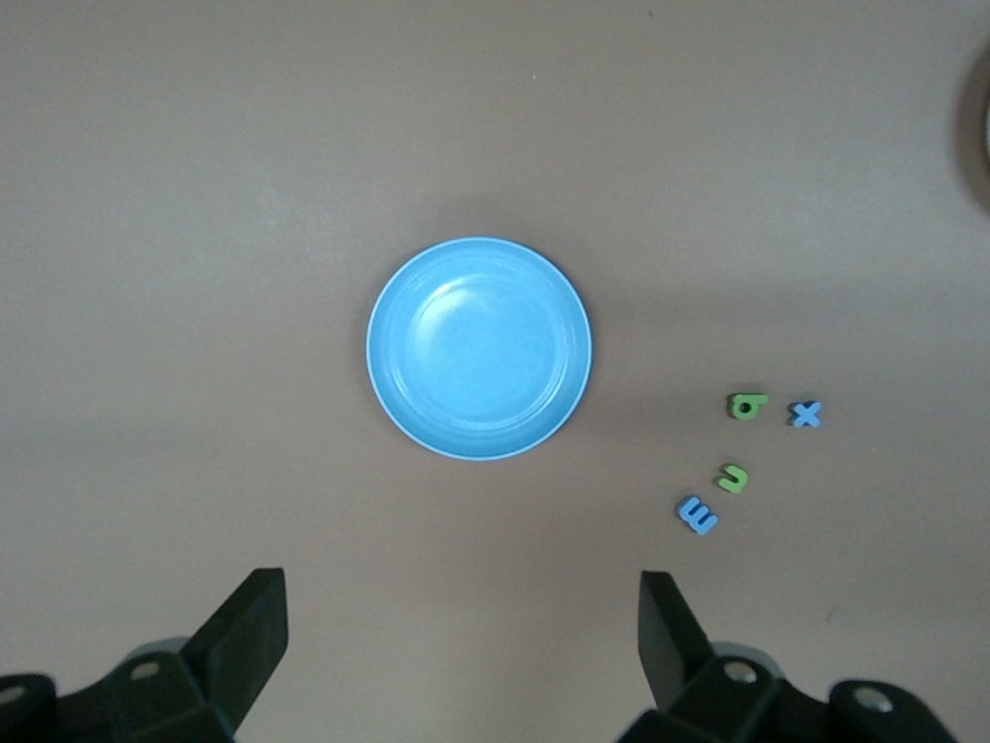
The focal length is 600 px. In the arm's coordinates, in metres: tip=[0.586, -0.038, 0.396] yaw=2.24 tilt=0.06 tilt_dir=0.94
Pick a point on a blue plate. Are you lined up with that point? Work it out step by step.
Blue plate: at (480, 332)
Going straight down, the gripper lands at: (481, 382)
Gap right in the image: about 0.000 m
Gap up in the image: about 0.046 m
Image right, in the arm's axes = (cos(yaw), sin(yaw)) = (cos(2.24), sin(2.24)) = (-0.620, 0.784)
Image up, in the arm's axes = (-sin(yaw), cos(yaw)) = (-0.784, -0.620)
Move = gap right * image right + gap up * image up = 0.000 * (-0.620, 0.784) + 0.046 * (-0.784, -0.620) = (-0.036, -0.029) m
Goal = tip + move = (0.586, -0.038) + (-0.036, -0.029) = (0.550, -0.067) m
Distance to move = sqrt((-0.036)^2 + (-0.029)^2) = 0.046 m
Lined up (within 0.02 m)? 0.046 >= 0.02, so no
